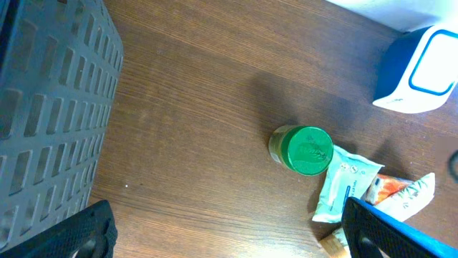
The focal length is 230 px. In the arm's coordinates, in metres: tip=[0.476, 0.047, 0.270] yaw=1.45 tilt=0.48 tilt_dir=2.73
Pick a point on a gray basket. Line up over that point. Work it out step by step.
Gray basket: pixel (49, 107)
Where the gripper would land: (202, 150)
Offset right in the image: about -0.116 m
Offset up in the image: about 0.047 m
Image right, in the arm's axes = (cos(yaw), sin(yaw)) = (cos(1.45), sin(1.45)) = (0.121, 0.993)
Image up, in the arm's axes = (-sin(yaw), cos(yaw)) = (-0.993, 0.121)
Move = offset right * image right + offset up * image up = -0.116 * (0.121, 0.993) + 0.047 * (-0.993, 0.121) = (-0.061, -0.110) m
New position = tip + move = (0.476, 0.047) + (-0.061, -0.110) = (0.415, -0.063) m
Distance to move = sqrt((-0.061)^2 + (-0.110)^2) = 0.126 m
Lined up already (within 0.02 m)? 0.126 >= 0.02, so no
